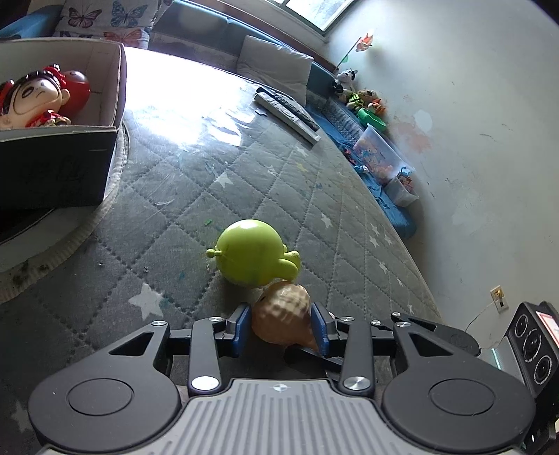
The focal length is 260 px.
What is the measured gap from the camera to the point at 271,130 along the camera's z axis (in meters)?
0.41

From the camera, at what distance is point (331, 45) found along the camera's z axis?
2.18m

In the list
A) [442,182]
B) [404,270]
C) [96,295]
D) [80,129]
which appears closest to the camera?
[80,129]

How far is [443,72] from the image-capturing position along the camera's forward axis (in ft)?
4.68

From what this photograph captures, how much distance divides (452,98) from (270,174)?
2.01m

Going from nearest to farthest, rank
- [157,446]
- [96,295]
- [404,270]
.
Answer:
[157,446] → [96,295] → [404,270]

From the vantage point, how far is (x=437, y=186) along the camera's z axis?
64.21 inches

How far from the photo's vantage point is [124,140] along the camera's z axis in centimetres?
20.6

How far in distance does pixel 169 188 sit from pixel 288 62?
186.4 cm

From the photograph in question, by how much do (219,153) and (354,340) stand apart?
0.854 feet

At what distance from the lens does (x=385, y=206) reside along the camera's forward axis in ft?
4.94

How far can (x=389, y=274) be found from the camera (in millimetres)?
356

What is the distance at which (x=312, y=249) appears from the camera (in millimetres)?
279

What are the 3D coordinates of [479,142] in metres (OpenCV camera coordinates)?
(1.410, -0.736, 1.343)

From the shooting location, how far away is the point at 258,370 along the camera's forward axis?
16.3 centimetres

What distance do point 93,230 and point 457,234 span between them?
1.96m

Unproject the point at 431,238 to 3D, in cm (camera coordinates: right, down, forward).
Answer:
(110.1, -5.7, 168.5)

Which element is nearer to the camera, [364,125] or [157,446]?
[157,446]

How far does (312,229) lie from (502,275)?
1769 mm

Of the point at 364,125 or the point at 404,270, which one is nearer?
the point at 404,270

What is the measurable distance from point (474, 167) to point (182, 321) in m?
1.99

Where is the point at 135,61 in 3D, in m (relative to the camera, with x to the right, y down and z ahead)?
(-0.249, -0.314, 0.305)

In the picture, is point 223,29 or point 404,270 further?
point 223,29
